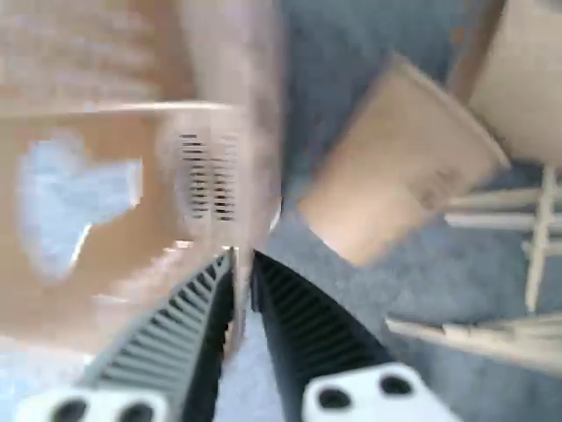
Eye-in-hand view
### Has the spot at x=280, y=290 got more than 20 cm of space between it and the camera?
no

### Give the depth of the spot at x=120, y=384 relative to the camera. (in centimeters) Answer in a sentence.
The spot at x=120, y=384 lies at roughly 8.0 cm from the camera.

### is the spot at x=381, y=100 more distant from the lens than the spot at x=512, y=345
no

### Quick one: depth of the spot at x=304, y=254 in centimeters? Answer in a sentence.
From where the picture was taken, the spot at x=304, y=254 is about 26.3 cm away.

### How far back from the lens is the spot at x=454, y=242 in centimeters? Answer in a sentence.
Seen from the camera, the spot at x=454, y=242 lies at a depth of 24.7 cm.

### How far apart, point to point, are the spot at x=381, y=100 and the spot at x=120, y=384 in centimeters? Answer in a sentence.
As the crow flies, the spot at x=381, y=100 to the spot at x=120, y=384 is 15.7 cm.

### What distance is the spot at x=496, y=282 from the camera at in centimeters? Answer in a sentence.
From where the picture was taken, the spot at x=496, y=282 is about 24.6 cm away.

### Kindly provide the distance between the spot at x=280, y=290 and the spot at x=512, y=345. (in centimeters) Answer in a sentence.
Going straight from the spot at x=280, y=290 to the spot at x=512, y=345 covers 20.6 cm.

